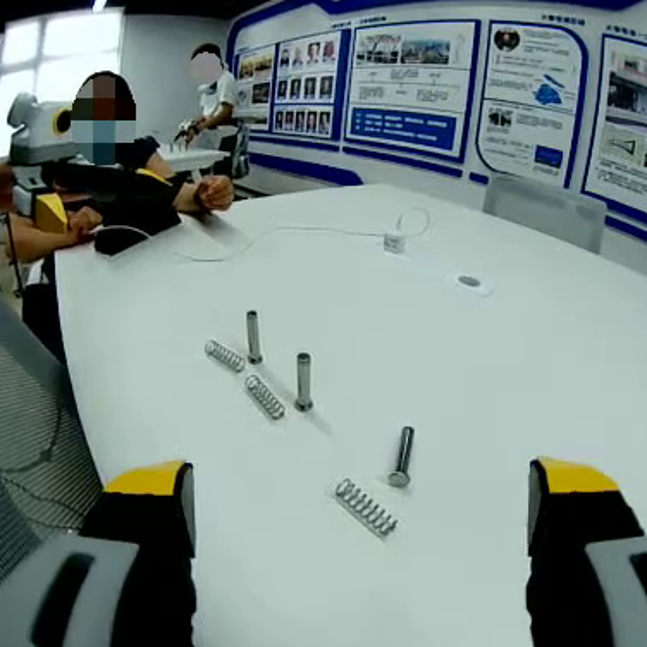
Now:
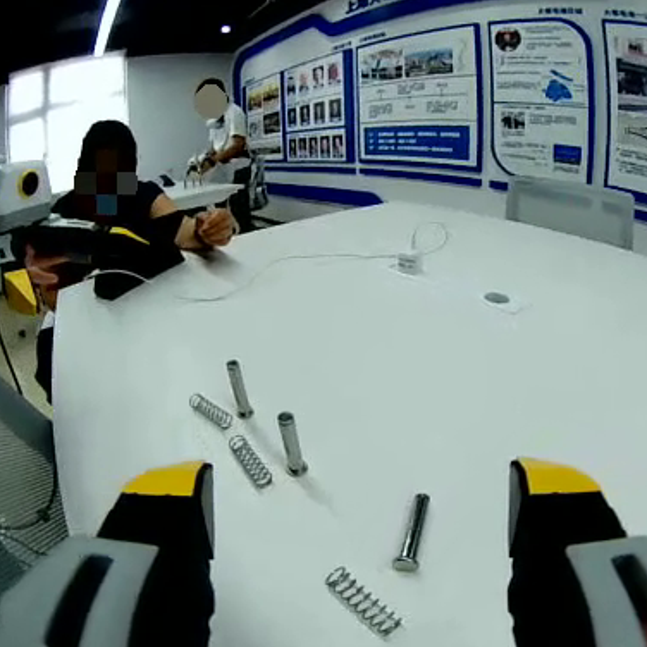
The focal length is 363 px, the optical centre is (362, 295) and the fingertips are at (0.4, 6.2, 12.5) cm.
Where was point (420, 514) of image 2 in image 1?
[408, 442]
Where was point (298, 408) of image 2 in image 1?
[311, 350]
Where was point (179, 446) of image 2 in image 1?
[195, 389]
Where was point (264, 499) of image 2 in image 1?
[276, 429]
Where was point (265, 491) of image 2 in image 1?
[278, 422]
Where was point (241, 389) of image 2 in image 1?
[256, 338]
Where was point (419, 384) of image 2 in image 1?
[404, 346]
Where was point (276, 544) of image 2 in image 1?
[289, 464]
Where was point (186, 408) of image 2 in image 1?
[202, 354]
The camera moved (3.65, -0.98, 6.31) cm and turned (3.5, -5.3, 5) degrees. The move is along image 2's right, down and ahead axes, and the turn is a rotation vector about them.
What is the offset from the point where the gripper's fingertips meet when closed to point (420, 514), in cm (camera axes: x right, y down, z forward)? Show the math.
Match in image 1: (408, 442)
Lens distortion: too large to triangulate
Depth by eye ≈ 20.5 cm
Right of the camera ≈ 3.8 cm
Down from the camera ≈ 14.4 cm
Offset = (right, down, depth) - fingertips = (3.8, 14.4, 20.5) - (0.4, 6.2, 12.5) = (3.4, 8.2, 8.0) cm
Between the fingers? no
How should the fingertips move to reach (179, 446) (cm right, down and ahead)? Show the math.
Match in image 1: (195, 389)
Lens distortion: too large to triangulate
Depth by eye ≈ 26.8 cm
Right of the camera ≈ -15.9 cm
Down from the camera ≈ 13.2 cm
Offset = (right, down, depth) - fingertips = (-15.9, 13.2, 26.8) - (0.4, 6.2, 12.5) = (-16.3, 7.0, 14.3) cm
Between the fingers? no
